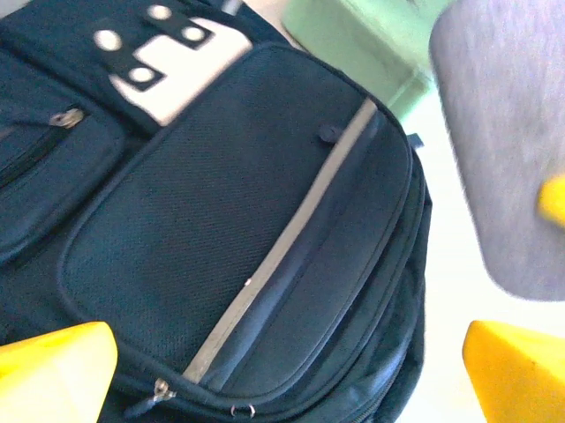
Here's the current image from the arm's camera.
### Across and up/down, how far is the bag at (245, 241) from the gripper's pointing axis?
left 2.5 centimeters, then down 3.6 centimeters

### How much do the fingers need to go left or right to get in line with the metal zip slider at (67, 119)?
left 14.2 centimeters

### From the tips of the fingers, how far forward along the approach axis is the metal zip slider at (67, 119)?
~15.5 centimeters

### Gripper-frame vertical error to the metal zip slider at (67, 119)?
up 2.9 centimeters

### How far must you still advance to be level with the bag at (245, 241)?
~11.2 centimeters

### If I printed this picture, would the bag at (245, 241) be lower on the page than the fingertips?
no

